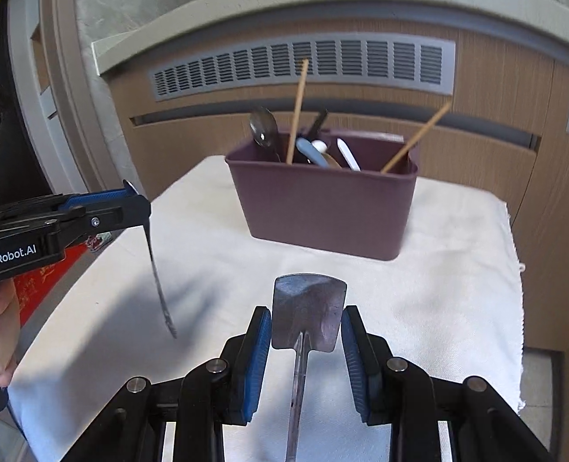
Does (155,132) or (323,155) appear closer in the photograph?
(323,155)

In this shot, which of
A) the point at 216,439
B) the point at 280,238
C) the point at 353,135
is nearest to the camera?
the point at 216,439

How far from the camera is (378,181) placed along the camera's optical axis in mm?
213

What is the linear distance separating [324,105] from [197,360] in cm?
39.4

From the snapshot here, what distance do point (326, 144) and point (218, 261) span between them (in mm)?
180

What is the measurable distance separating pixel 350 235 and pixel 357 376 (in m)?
0.197

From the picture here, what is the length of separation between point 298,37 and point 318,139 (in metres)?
0.197

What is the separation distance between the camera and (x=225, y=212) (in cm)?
37.9

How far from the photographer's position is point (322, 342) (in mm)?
120

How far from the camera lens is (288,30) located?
0.334 metres

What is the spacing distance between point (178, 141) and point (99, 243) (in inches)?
43.23

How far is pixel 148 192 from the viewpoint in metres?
0.784

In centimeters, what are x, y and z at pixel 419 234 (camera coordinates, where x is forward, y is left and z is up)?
(29.2, -15.7, -0.3)

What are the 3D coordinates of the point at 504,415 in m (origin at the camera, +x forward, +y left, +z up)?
(0.041, -0.058, -0.049)

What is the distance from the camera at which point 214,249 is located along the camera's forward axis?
325 mm

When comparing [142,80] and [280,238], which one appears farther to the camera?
[142,80]

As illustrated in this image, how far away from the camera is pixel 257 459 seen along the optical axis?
14.3cm

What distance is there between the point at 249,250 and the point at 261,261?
2.4 cm

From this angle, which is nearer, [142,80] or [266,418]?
[266,418]

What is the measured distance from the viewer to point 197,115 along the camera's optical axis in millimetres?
525

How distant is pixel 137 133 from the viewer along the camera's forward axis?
635mm

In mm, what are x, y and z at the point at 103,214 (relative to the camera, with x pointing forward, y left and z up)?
(128, 102, 10)

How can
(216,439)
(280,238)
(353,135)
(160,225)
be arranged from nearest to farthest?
1. (216,439)
2. (353,135)
3. (280,238)
4. (160,225)
